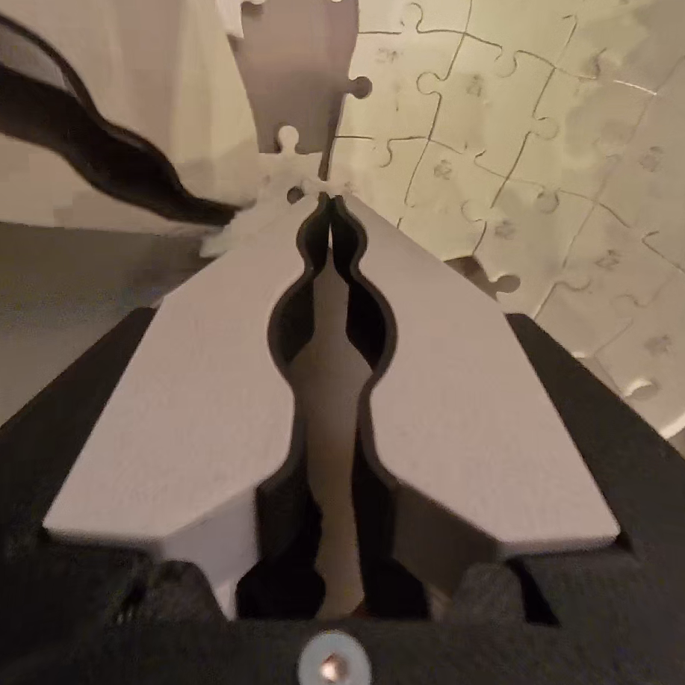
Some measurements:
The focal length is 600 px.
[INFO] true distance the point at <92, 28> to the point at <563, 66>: 103 millimeters
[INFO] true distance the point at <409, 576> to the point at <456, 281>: 83 millimeters
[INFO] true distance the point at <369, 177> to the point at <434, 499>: 103 millimeters
